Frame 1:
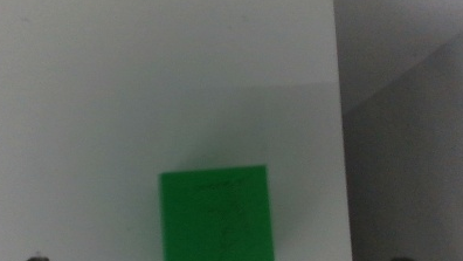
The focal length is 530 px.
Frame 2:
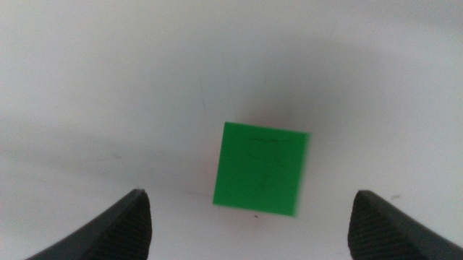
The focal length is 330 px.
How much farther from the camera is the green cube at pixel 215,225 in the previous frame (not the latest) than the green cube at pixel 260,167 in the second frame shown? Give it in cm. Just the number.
4.0

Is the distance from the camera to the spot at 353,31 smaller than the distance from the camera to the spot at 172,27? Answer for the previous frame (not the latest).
No

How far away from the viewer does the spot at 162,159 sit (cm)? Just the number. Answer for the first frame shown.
29.3

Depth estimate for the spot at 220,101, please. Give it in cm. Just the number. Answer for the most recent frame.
29.0

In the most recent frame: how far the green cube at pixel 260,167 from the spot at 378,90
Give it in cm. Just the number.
15.8

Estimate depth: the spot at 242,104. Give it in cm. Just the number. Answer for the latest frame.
29.0

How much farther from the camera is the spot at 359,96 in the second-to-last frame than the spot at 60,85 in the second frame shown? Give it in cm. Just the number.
29.6

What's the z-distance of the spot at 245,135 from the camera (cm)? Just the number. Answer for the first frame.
30.0

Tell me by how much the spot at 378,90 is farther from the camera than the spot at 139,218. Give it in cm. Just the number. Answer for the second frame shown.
18.1

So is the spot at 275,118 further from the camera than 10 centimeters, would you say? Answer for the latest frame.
Yes

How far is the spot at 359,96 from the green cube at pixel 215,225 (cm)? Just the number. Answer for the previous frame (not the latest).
39.0

